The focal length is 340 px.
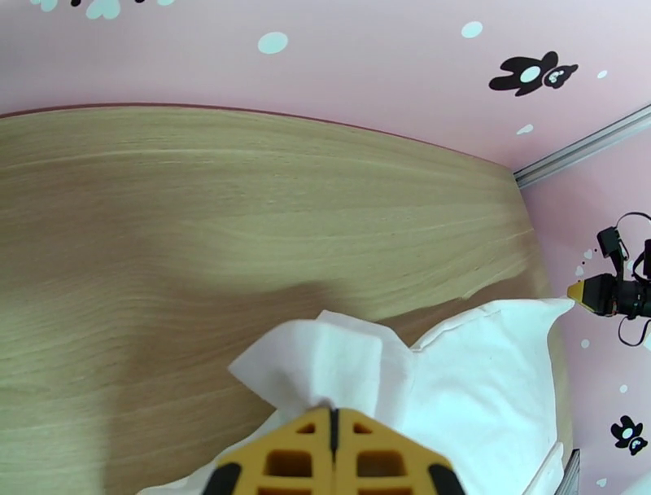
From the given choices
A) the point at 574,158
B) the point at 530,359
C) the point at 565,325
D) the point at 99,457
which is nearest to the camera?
the point at 99,457

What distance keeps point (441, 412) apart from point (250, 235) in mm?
241

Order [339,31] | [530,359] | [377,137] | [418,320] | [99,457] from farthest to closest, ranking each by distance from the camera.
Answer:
[530,359]
[377,137]
[418,320]
[339,31]
[99,457]

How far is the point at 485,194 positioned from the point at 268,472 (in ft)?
1.750

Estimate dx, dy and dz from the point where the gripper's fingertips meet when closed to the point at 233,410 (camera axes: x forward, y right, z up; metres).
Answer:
(0.096, -0.062, -0.047)

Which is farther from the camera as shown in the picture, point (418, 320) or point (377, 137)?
point (377, 137)

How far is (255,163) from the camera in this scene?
0.831 ft

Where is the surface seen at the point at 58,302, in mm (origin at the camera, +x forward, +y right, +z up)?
(141, -152, -27)

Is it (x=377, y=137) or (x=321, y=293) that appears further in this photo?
(x=377, y=137)

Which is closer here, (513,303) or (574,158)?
(513,303)

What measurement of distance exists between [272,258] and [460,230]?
0.269 metres

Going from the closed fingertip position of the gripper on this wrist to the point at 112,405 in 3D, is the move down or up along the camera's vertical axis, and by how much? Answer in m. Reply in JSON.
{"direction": "down", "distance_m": 0.035}

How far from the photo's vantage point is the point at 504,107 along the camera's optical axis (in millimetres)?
384

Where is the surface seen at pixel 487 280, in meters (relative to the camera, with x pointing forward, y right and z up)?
(0.423, 0.211, -0.035)

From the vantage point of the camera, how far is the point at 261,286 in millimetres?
227

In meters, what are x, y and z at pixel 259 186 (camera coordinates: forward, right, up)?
(0.250, -0.053, 0.050)

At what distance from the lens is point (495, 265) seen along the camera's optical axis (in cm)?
45.4

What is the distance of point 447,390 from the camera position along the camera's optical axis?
309 millimetres

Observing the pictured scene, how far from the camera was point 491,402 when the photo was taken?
354mm

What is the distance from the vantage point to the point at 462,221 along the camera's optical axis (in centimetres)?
42.2

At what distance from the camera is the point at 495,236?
18.89 inches

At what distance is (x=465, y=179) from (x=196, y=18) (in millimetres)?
422

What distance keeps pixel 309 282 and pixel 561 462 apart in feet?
2.136

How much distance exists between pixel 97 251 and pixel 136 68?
12.8cm

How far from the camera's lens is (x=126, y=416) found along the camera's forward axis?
0.481 feet

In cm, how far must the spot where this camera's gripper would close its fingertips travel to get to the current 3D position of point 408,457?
3.0

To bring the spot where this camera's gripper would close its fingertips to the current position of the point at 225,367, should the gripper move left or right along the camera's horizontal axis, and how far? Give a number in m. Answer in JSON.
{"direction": "left", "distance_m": 0.066}
